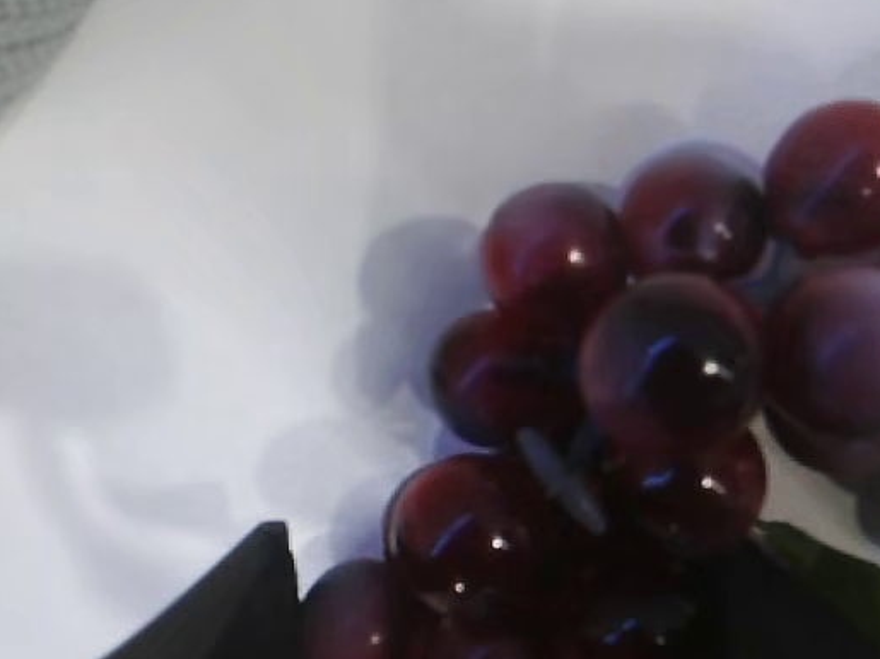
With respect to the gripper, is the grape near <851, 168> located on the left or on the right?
Relative to the gripper, the grape near <851, 168> is on the right.
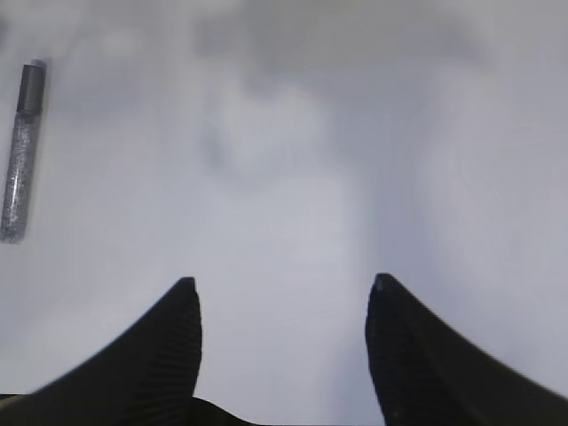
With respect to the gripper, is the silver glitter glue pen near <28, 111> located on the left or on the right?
Relative to the gripper, the silver glitter glue pen near <28, 111> is on the left.
